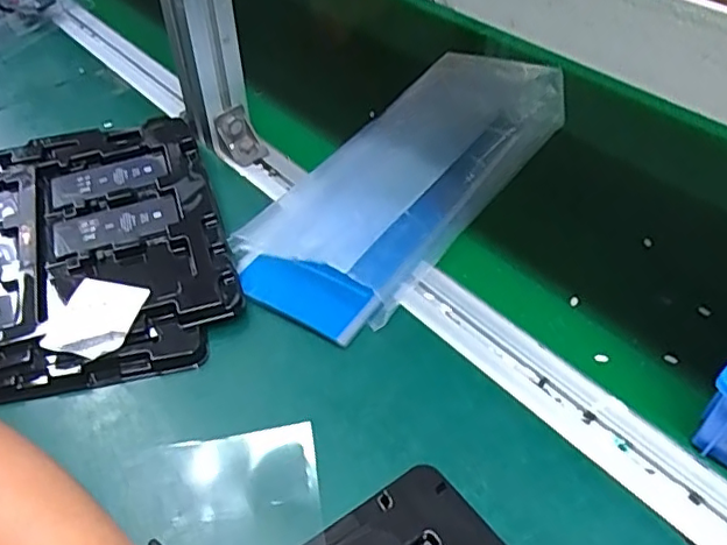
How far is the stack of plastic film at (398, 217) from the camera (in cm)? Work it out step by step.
Opposite edges: (272, 309), (557, 68)
Real span: about 27.2 cm
Apparent span = sqrt((557 - 272)^2 + (309 - 68)^2) = 373 px
Focal length: about 650 px
Distance from the camera = focal length * real span / apparent span = 650 * 27.2 / 373 = 47.4 cm
